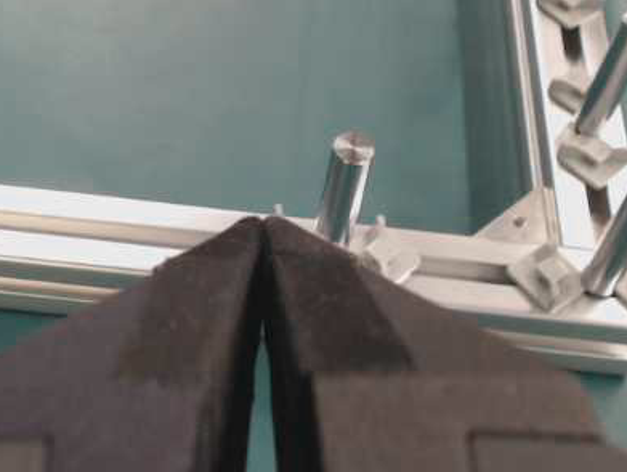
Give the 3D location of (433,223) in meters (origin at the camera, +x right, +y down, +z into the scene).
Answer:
(0.045, -0.005, 0.393)

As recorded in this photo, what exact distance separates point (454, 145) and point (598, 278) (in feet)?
0.328

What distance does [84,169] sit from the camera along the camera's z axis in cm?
38.5

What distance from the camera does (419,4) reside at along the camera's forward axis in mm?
470

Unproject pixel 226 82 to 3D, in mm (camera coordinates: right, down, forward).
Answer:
(-36, -64, 423)

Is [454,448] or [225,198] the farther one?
[225,198]

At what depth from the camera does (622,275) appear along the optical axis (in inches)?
13.47

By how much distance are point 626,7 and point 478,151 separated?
0.128 metres

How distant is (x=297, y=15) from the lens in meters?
0.454

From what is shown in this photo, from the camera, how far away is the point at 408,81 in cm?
43.8

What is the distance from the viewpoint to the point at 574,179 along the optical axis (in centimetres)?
38.1

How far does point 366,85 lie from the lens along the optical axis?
17.04 inches

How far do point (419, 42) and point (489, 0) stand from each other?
48mm

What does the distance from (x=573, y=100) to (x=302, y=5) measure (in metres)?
0.131

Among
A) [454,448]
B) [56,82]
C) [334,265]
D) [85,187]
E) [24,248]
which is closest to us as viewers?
[454,448]

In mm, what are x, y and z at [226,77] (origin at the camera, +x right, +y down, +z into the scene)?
(-36, -66, 425)

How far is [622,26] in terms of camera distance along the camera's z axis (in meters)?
0.355

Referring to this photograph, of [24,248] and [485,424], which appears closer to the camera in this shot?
[485,424]

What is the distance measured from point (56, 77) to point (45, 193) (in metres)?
0.086

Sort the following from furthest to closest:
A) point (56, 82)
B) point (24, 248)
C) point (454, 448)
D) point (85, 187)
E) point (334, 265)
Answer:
1. point (56, 82)
2. point (85, 187)
3. point (24, 248)
4. point (334, 265)
5. point (454, 448)

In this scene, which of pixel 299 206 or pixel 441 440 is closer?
pixel 441 440

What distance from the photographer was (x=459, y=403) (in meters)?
0.080

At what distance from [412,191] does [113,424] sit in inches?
13.01
